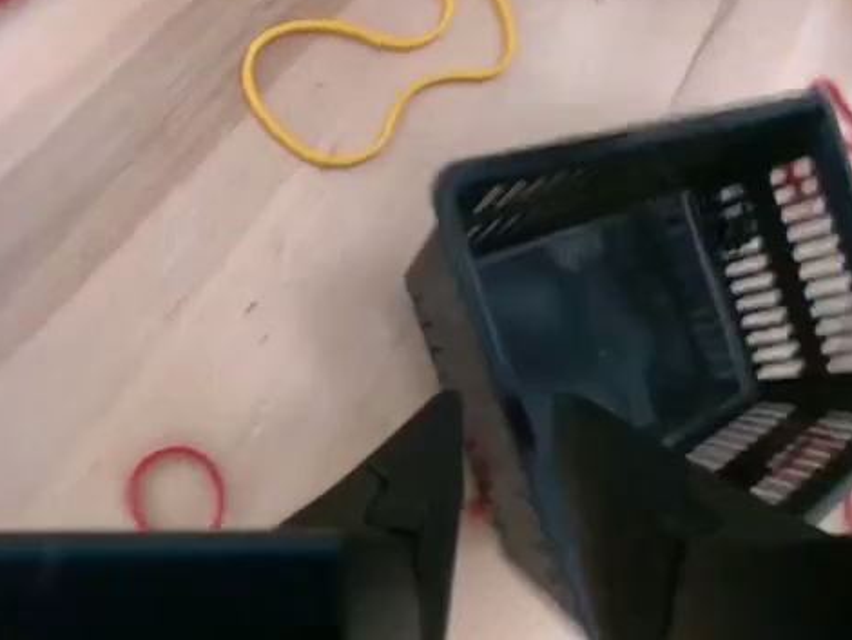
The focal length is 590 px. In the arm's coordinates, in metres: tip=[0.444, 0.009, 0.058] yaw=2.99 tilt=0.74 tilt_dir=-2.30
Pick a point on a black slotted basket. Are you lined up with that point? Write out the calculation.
Black slotted basket: at (648, 278)
Spot straight below the gripper: (496, 423)
Error right in the image ≈ 0.090 m
Error up in the image ≈ 0.057 m
Image right, in the arm's axes = (cos(yaw), sin(yaw)) = (cos(2.99), sin(2.99)) = (-0.989, 0.151)
Image up, in the arm's axes = (-sin(yaw), cos(yaw)) = (-0.151, -0.989)
Move = error right · image right + error up · image up = 0.090 · (-0.989, 0.151) + 0.057 · (-0.151, -0.989) = (-0.098, -0.043) m
Goal = tip + move = (0.444, 0.009) + (-0.098, -0.043) = (0.346, -0.034) m
Distance to move = √((-0.098)² + (-0.043)²) = 0.107 m
Lined up (within 0.02 m)? 0.107 ≥ 0.02, so no
